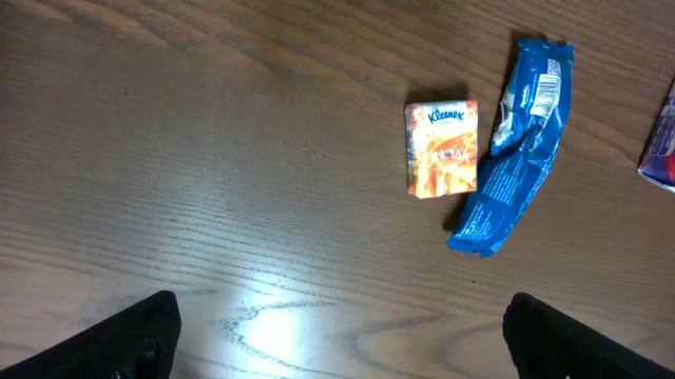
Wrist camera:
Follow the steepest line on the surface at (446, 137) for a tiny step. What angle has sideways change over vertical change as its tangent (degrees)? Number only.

87

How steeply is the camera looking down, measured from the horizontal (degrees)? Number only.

74

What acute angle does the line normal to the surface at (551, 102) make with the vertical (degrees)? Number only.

15

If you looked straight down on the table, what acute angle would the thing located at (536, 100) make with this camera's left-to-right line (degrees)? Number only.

74

